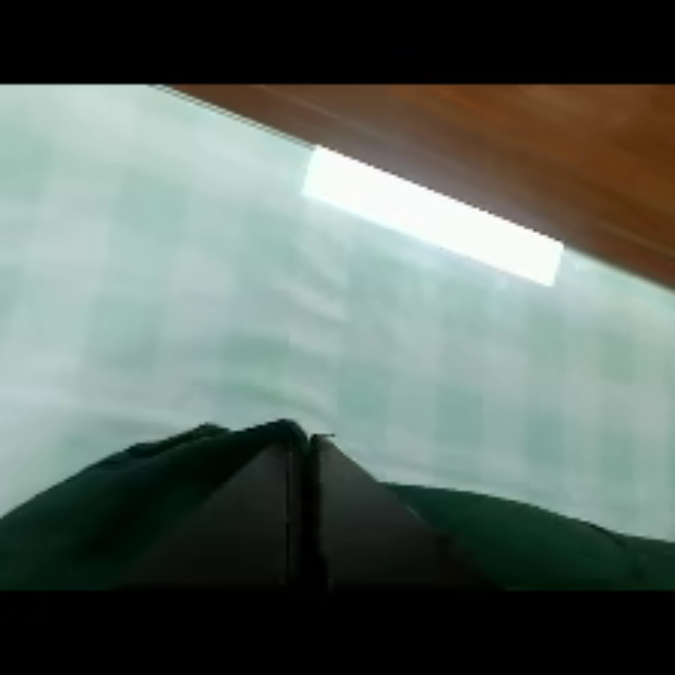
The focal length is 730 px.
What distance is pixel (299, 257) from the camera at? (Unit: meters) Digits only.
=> 0.454
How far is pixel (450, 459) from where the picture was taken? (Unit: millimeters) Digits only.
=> 477
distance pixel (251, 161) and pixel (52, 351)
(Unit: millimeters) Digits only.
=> 172
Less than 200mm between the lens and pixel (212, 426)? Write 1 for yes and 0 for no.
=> 0
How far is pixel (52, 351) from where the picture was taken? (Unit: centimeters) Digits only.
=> 37.1
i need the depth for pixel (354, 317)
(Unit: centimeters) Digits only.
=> 46.3
